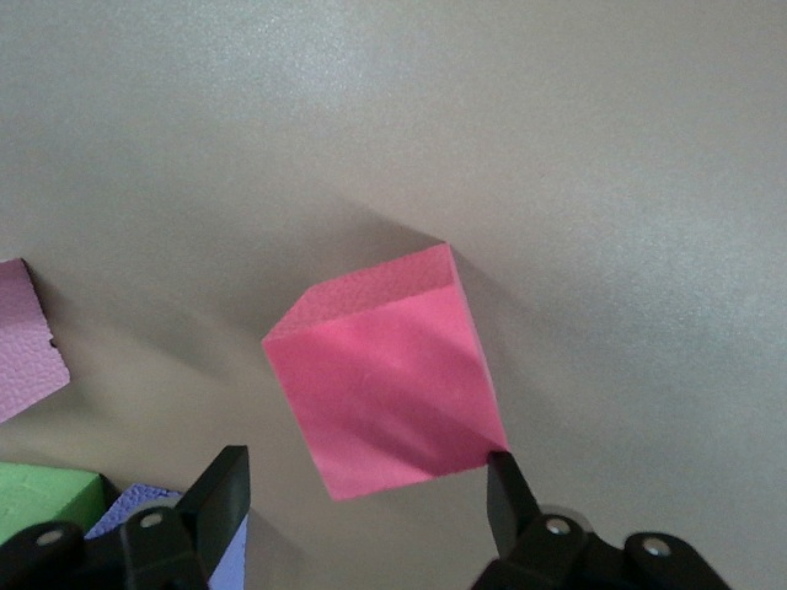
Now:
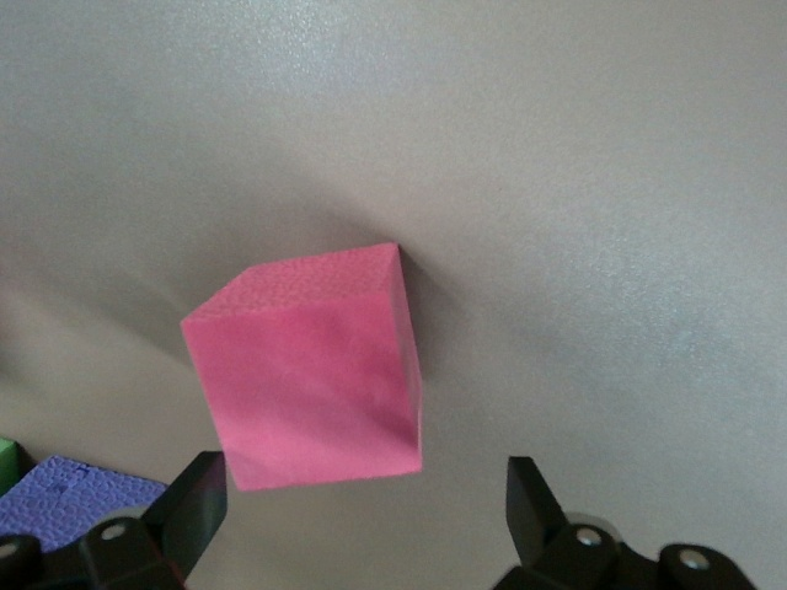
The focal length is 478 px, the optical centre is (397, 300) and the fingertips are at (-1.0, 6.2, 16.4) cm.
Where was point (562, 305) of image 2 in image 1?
[618, 285]
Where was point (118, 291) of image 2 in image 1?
[185, 319]
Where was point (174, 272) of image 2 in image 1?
[237, 294]
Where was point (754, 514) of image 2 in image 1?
out of view
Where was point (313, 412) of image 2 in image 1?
[395, 414]
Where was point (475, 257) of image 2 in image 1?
[525, 246]
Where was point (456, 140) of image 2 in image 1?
[495, 134]
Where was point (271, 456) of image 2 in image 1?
[359, 463]
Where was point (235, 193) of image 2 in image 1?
[286, 211]
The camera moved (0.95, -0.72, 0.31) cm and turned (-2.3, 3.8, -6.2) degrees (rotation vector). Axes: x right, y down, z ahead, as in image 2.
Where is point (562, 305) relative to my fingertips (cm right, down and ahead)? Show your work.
Same point in image 1: (618, 285)
Lens distortion: small
With the camera's turn undone = (618, 285) rotated by (2.3, -3.8, 6.2) degrees = (582, 288)
Disparity in x = 582 - 562 = 20 px
Pixels from centre = 582 - 397 = 185 px
Depth = (focal length * move right - pixels from centre * move ahead) / disparity = (478 * 0.95 - 185 * 0.31) / 20 = (454.1 - 57.35) / 20 = 396.75 / 20 = 19.8 cm
Right of the camera = (x - centre x) * depth / focal length = (562 - 397) * 19.8 / 478 = 6.8 cm
Down from the camera = (y - centre y) * depth / focal length = (305 - 300) * 19.8 / 478 = 0.2 cm
Offset = (right, down, depth) - fingertips = (6.8, 0.2, 19.8) - (-1.0, 6.2, 16.4) = (7.8, -6.0, 3.4) cm
Between the fingers? no
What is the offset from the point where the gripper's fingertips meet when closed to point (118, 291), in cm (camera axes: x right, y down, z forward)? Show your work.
Same point in image 1: (185, 319)
Lens distortion: small
With the camera's turn undone = (185, 319) rotated by (2.3, -3.8, 6.2) degrees = (146, 275)
Disparity in x = 146 - 118 = 28 px
Pixels from centre = 146 - 397 = -251 px
Depth = (focal length * move right - pixels from centre * move ahead) / disparity = (478 * 0.95 - (-251) * 0.31) / 28 = (454.1 - (-77.81)) / 28 = 531.91 / 28 = 19.0 cm
Right of the camera = (x - centre x) * depth / focal length = (118 - 397) * 19.0 / 478 = -11.1 cm
Down from the camera = (y - centre y) * depth / focal length = (291 - 300) * 19.0 / 478 = -0.4 cm
Offset = (right, down, depth) - fingertips = (-11.1, -0.4, 19.0) - (-1.0, 6.2, 16.4) = (-10.1, -6.6, 2.6) cm
Between the fingers? no
